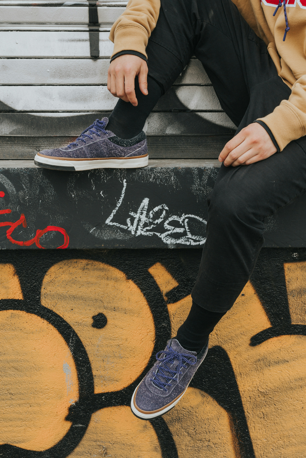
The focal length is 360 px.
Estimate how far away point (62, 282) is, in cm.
113.7
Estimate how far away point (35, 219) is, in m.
1.006
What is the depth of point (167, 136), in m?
1.223
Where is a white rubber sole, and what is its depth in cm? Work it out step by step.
Location: (91, 163)
Edges: (35, 163), (147, 163)
Apparent size = 147 − 35 = 112 px
Real size ≈ 29.5 cm
Depth = focal length × real size / apparent size = 360 × 29.5 / 112 = 94.8 cm
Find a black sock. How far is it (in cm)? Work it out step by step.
Location: (132, 114)
Edges: (114, 134), (158, 83)
Apparent size = √((158 − 114)² + (134 − 83)²) = 67 px
Real size ≈ 17.5 cm
Depth = focal length × real size / apparent size = 360 × 17.5 / 67 = 94.0 cm
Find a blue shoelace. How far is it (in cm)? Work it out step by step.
Location: (166, 369)
Edges: (154, 384), (182, 353)
Apparent size = √((182 − 154)² + (384 − 353)²) = 42 px
Real size ≈ 10.7 cm
Depth = focal length × real size / apparent size = 360 × 10.7 / 42 = 91.7 cm
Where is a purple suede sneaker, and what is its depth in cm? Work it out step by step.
Location: (96, 151)
Edges: (34, 159), (147, 146)
Apparent size = √((147 − 34)² + (159 − 146)²) = 114 px
Real size ≈ 29.6 cm
Depth = focal length × real size / apparent size = 360 × 29.6 / 114 = 93.5 cm
